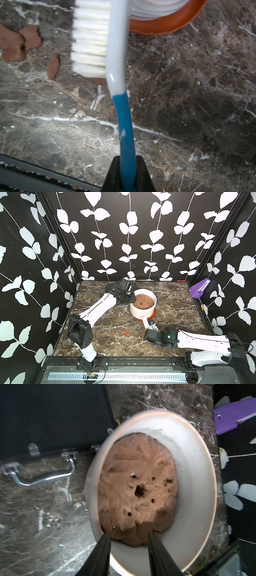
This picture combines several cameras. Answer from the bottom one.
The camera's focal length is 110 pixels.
1. Tell me whether the jaws would still fall short of the black case @ [44, 417] once pushed 31 cm along their axis. Return a boolean.
False
2. Would you say the black case @ [44, 417] is left or right of the gripper?
Left.
